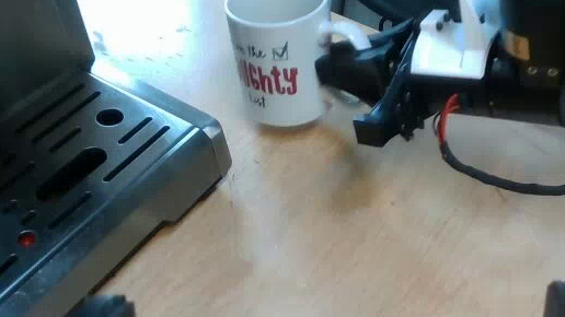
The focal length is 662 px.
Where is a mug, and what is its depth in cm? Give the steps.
Pixel: (276, 47)
Edge pixels: (235, 59), (364, 33)
Size in pixels = sqrt((364 - 235)**2 + (59 - 33)**2) = 132 px
Actual size ~ 10.2 cm
Distance from the camera = focal length * actual size / size in pixels = 662 * 10.2 / 132 = 51.2 cm
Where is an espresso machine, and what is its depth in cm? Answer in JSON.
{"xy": [29, 31], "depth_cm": 45.3}
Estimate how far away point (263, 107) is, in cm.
53.8
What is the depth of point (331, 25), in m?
0.50
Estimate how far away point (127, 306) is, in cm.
11.3
